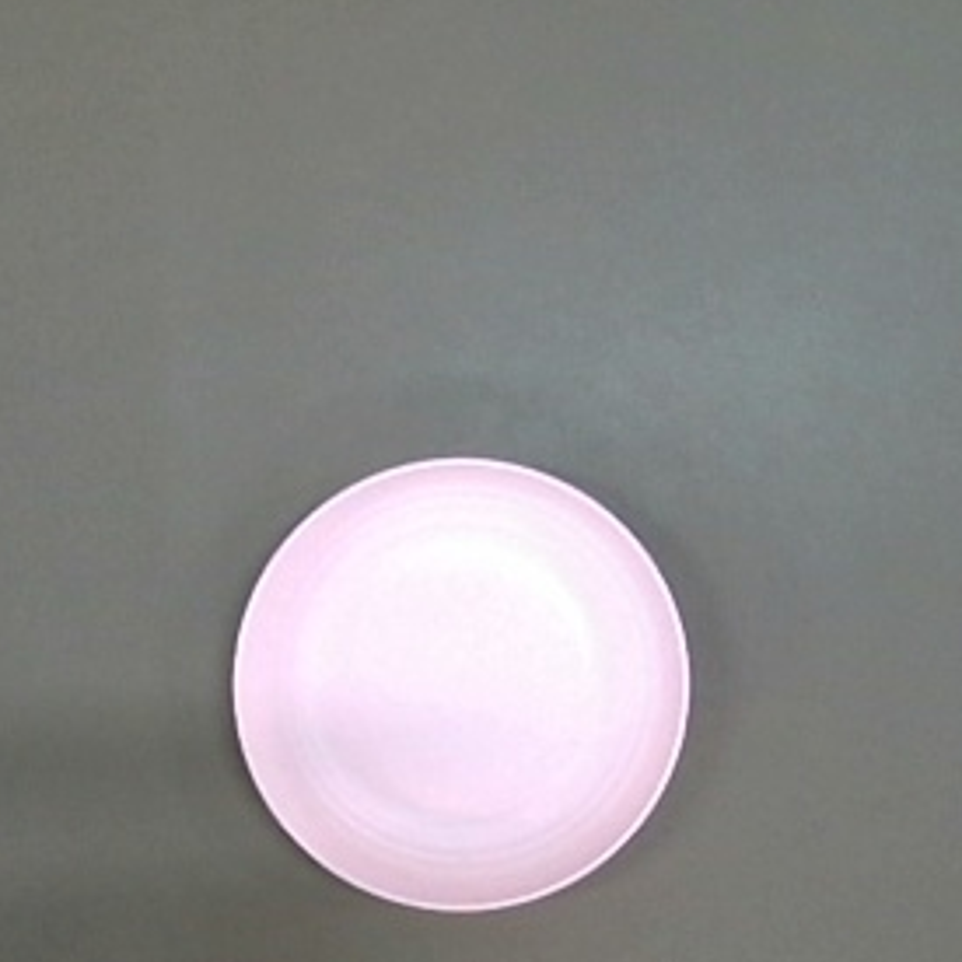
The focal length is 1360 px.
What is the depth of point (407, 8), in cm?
59.0
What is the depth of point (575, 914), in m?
0.62
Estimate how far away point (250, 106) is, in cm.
59.2
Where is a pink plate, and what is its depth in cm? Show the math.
Pixel: (456, 645)
Edge pixels: (236, 685), (687, 685)
Span in the image = 687 - 236 = 451 px
Actual span ≈ 19.6 cm
Depth = focal length * actual span / span in the image = 1360 * 19.6 / 451 = 59.1 cm
